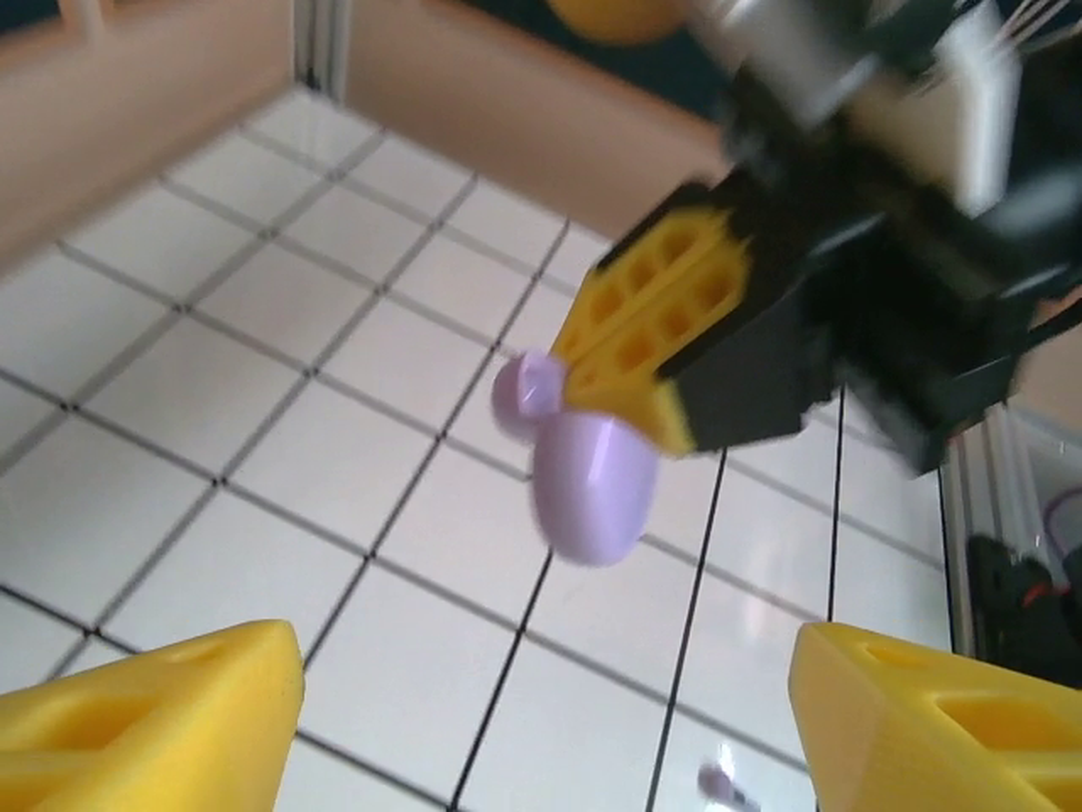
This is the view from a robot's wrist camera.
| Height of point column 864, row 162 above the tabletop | 317 millimetres |
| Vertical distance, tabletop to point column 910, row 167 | 323 millimetres |
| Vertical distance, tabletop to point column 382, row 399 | 0 millimetres |
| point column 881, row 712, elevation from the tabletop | 320 millimetres |
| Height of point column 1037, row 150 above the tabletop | 333 millimetres |
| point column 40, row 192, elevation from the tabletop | 17 millimetres |
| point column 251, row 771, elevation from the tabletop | 287 millimetres |
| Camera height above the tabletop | 382 millimetres |
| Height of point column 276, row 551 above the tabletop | 0 millimetres |
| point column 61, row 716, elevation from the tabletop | 300 millimetres |
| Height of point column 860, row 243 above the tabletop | 312 millimetres |
